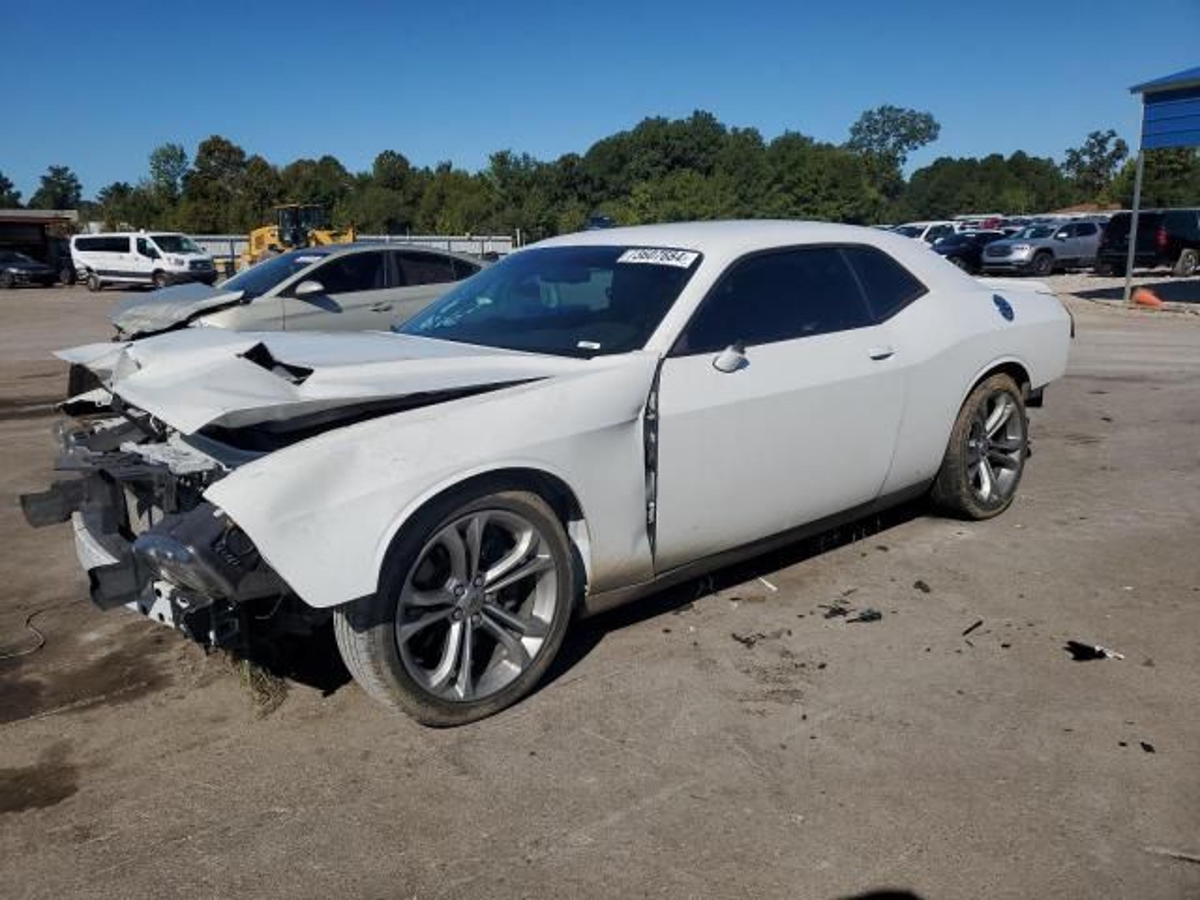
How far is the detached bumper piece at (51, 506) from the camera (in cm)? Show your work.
Edges: (20, 508), (83, 495)
Real size ~ 23.3 cm
Apparent size = sqrt((83 - 20)**2 + (508 - 495)**2) = 64 px
Focal length ~ 980 px
Depth = focal length * real size / apparent size = 980 * 23.3 / 64 = 356.8 cm
